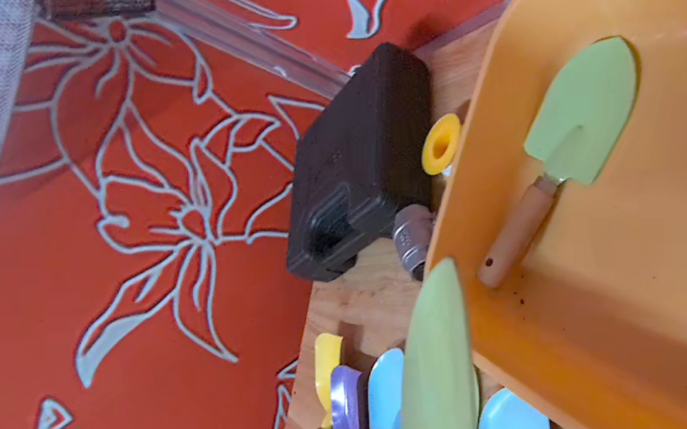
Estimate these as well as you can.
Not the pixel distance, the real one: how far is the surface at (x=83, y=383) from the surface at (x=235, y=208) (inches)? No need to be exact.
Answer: Approx. 10in.
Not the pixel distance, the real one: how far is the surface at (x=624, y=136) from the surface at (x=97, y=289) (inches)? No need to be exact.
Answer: Approx. 25in.
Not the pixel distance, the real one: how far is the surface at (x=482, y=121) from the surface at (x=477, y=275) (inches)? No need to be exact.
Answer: Approx. 4in.
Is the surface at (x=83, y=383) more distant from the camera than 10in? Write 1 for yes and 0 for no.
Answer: 1
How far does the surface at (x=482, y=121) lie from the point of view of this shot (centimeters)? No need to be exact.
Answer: Approx. 39cm.
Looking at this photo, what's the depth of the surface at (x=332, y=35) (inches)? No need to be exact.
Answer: Approx. 29in.
